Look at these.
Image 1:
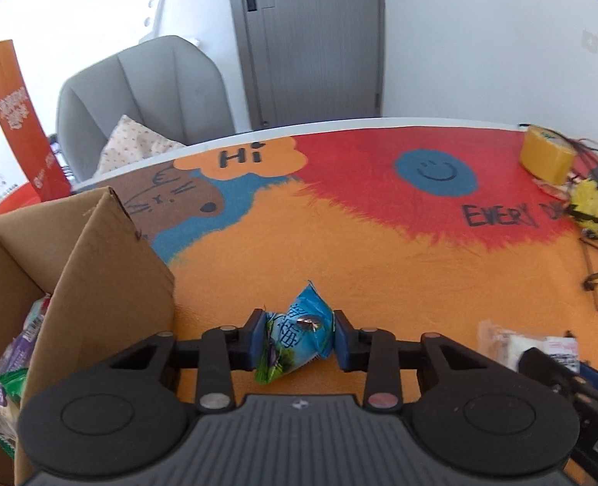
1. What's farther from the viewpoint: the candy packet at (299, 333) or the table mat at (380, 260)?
It would be the table mat.
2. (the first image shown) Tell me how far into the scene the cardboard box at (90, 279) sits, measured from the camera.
3.7 inches.
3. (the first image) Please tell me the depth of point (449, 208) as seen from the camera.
Somewhere near 9.2 inches.
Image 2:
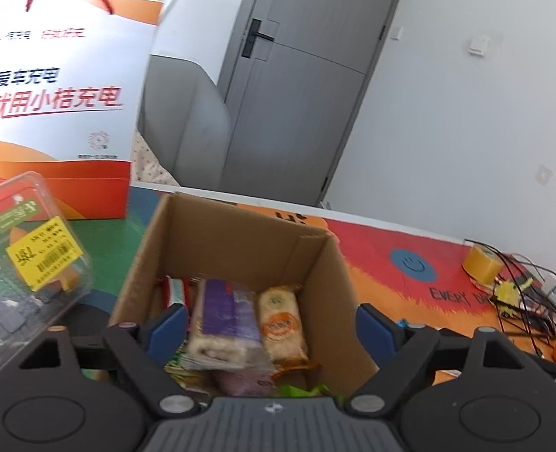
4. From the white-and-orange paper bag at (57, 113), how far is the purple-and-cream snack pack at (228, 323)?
Approximately 10.8 inches.
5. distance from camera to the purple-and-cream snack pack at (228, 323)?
Around 8.7 inches.
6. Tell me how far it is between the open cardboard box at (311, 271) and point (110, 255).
Roughly 8.6 inches in a straight line.
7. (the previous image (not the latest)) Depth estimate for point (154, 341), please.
Around 3.4 inches.
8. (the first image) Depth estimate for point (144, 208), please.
I'd estimate 10.7 inches.
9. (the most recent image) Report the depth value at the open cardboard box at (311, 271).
Its depth is about 12.4 inches.
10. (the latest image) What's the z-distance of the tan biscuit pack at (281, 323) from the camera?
Looks like 10.7 inches.
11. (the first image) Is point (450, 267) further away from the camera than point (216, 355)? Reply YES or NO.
YES
